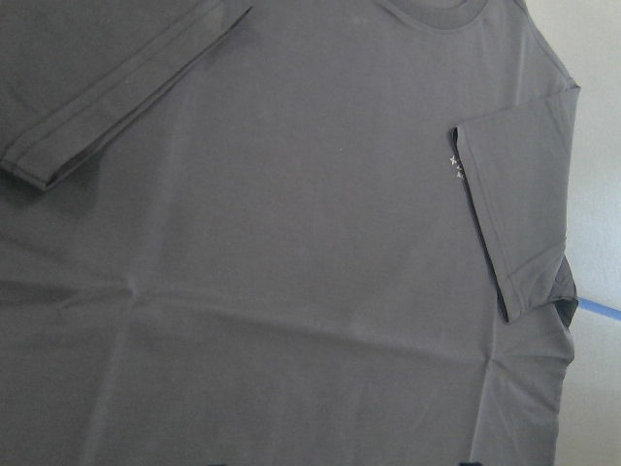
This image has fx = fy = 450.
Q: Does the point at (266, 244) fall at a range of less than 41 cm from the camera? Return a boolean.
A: True
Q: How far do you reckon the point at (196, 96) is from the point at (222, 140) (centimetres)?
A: 3.0 cm
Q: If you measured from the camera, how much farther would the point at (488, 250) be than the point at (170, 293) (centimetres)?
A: 13.0 cm
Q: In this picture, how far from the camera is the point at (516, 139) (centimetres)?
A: 41.4 cm
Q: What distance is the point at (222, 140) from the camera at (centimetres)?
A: 27.7 cm
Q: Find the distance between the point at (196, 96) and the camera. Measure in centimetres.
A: 27.1 cm
